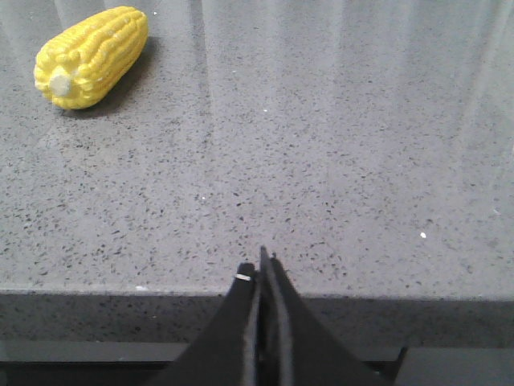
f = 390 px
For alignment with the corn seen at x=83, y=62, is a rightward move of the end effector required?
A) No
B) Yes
A

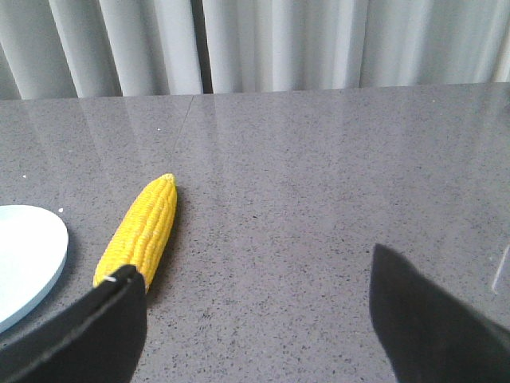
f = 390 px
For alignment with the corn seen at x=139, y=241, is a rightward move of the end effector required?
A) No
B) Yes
A

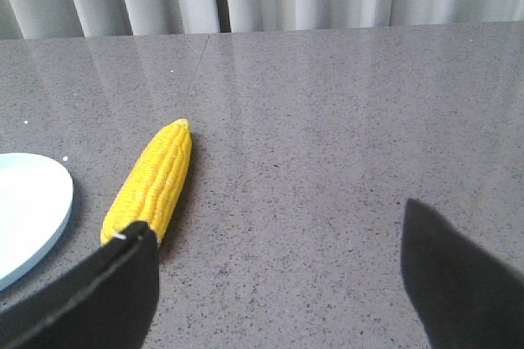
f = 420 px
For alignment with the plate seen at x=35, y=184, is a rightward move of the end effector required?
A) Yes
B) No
B

